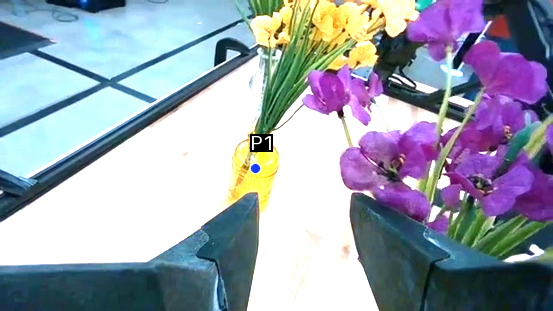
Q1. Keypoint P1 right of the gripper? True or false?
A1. false

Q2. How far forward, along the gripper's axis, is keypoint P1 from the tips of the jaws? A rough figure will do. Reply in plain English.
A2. Keypoint P1 is 235 millimetres ahead.

